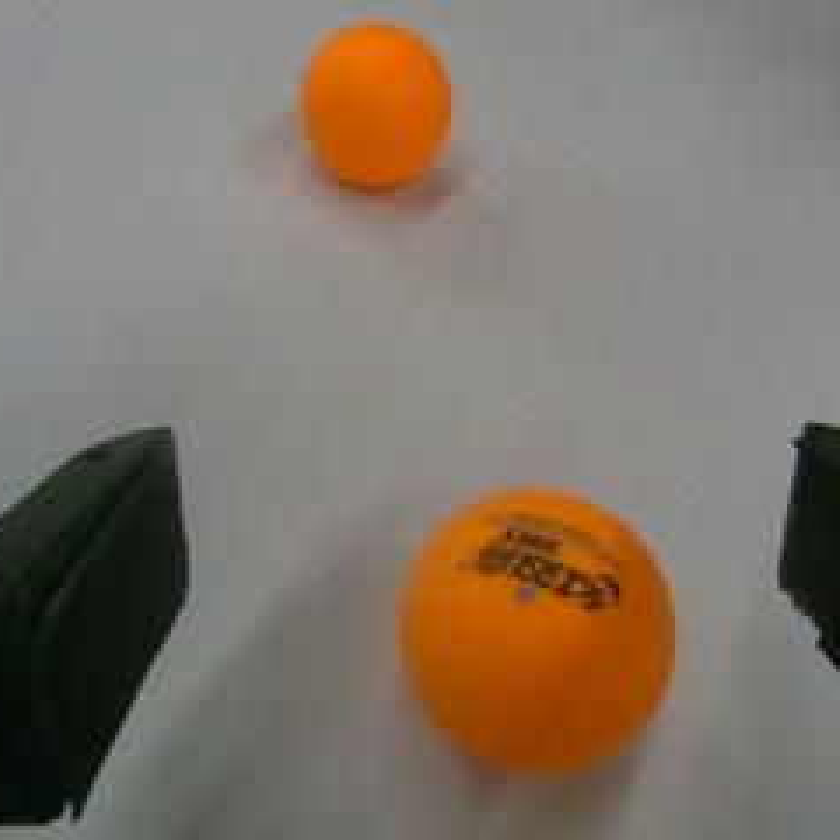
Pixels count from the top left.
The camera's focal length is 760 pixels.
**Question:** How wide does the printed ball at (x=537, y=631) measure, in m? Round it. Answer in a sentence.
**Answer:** The real-world width of the printed ball at (x=537, y=631) is close to 0.04 metres.

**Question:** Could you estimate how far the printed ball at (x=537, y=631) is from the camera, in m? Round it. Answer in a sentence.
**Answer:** As far as I can tell, the printed ball at (x=537, y=631) is 0.09 metres from the camera.

